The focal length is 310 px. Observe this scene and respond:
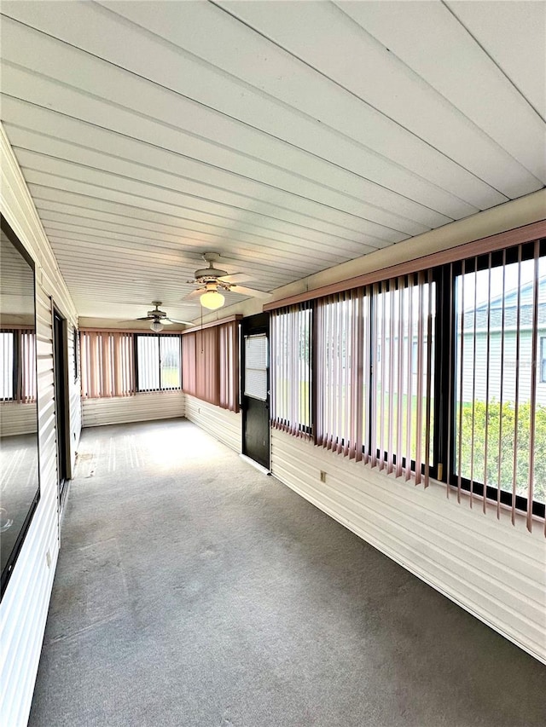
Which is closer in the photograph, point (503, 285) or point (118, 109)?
point (118, 109)

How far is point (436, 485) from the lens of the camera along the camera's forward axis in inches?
86.6

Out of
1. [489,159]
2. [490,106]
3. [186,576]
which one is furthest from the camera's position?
[186,576]

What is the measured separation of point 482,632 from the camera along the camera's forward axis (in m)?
1.86

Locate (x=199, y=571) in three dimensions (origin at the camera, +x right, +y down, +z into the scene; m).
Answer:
(-0.55, 1.56, 2.34)

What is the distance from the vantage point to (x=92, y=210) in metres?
1.86

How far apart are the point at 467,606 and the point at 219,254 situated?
312 centimetres

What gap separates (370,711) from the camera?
1.44 meters

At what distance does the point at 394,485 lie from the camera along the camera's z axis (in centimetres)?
252

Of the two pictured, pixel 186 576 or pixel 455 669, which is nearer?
pixel 455 669

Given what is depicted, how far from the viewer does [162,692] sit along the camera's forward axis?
1499mm

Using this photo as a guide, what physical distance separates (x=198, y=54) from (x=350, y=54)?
439 mm

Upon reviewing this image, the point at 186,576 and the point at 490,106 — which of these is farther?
the point at 186,576

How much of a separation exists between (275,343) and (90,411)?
5397 mm

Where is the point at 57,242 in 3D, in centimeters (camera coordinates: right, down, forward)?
(-164, -92, 238)

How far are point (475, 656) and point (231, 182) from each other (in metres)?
2.84

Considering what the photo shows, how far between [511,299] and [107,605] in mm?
3074

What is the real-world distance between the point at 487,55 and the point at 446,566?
8.75ft

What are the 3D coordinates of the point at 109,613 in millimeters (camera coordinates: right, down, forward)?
(-1022, 1563, 1957)

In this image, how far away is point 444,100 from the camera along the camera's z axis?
1.08 meters

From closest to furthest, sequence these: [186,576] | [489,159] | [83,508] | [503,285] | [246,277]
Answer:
[489,159], [503,285], [186,576], [246,277], [83,508]

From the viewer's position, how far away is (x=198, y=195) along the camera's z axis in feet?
5.57

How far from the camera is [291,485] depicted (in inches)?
151
